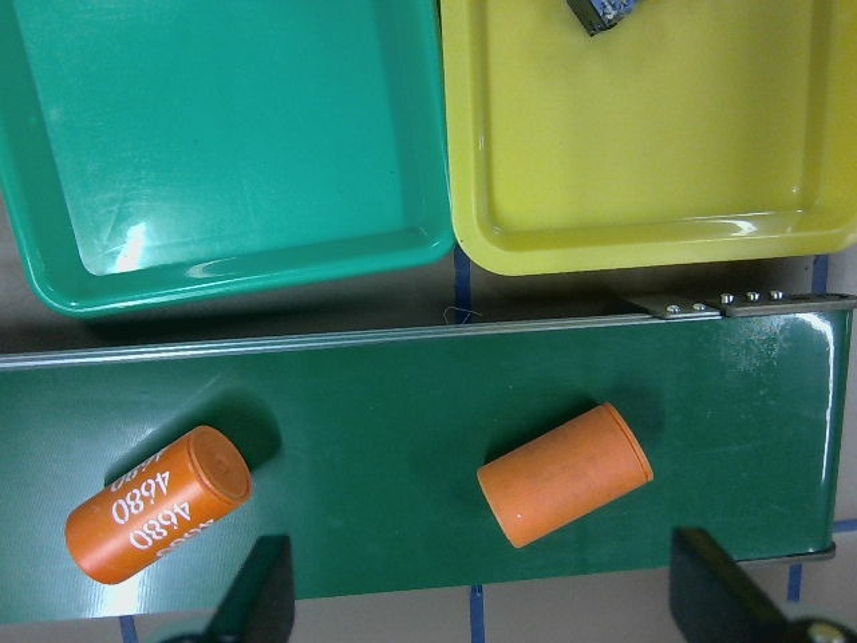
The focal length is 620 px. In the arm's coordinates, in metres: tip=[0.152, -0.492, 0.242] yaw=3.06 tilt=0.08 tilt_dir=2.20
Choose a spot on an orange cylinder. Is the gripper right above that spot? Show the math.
Orange cylinder: pixel (194, 481)
Going straight down, the gripper lands at: (436, 380)
Gap right in the image ≈ -0.120 m
Gap up in the image ≈ -0.039 m
Image right, in the arm's axes = (cos(yaw), sin(yaw)) = (cos(3.06), sin(3.06)) = (-0.997, 0.082)
Image up, in the arm's axes = (-sin(yaw), cos(yaw)) = (-0.082, -0.997)
Move = gap right · image right + gap up · image up = -0.120 · (-0.997, 0.082) + (-0.039) · (-0.082, -0.997) = (0.123, 0.029) m
Target = tip + move = (0.152, -0.492) + (0.123, 0.029) = (0.275, -0.463) m
Length of the move = √(0.123² + 0.029²) = 0.126 m
Lined up (within 0.02 m)? 0.126 ≥ 0.02, so no
